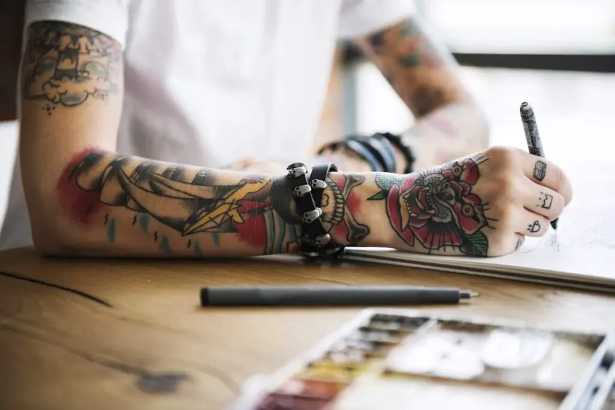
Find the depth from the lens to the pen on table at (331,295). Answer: 49.2 centimetres
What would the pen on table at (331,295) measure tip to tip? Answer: 13.2 centimetres
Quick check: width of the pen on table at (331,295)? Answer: 0.8 centimetres
